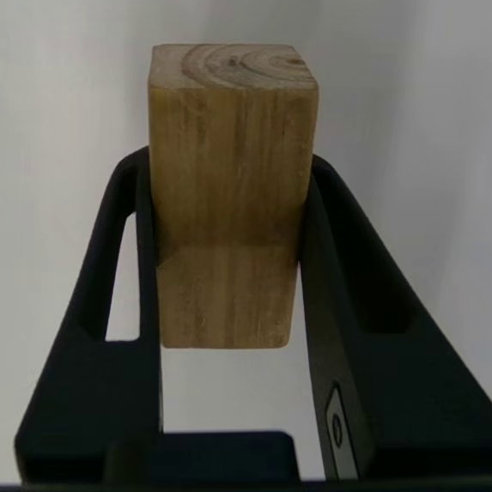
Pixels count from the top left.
> Does the block fit in 60 millimetres of space side to side? (yes/no)
Yes
> Please estimate the real-world length of the block, taking its longest visible dimension. Use mm.
I'd guess 67 millimetres.
